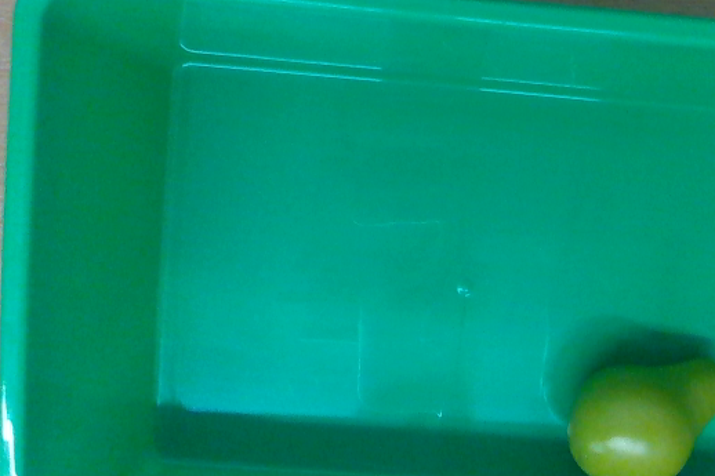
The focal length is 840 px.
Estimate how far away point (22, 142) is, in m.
0.311
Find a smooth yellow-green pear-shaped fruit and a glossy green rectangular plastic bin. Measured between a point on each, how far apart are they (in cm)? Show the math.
Smooth yellow-green pear-shaped fruit: at (639, 420), depth ≈ 43.3 cm
Glossy green rectangular plastic bin: at (336, 233), depth ≈ 47.1 cm
Gap in the image plane ≈ 18.5 cm
Depth gap = 47.1 - 43.3 = 3.8 cm
Straight-line distance = √(gap in the image plane² + depth gap²) = √(18.5² + 3.8²) = 18.9 cm
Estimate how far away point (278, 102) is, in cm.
46.0
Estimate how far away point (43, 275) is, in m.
0.332
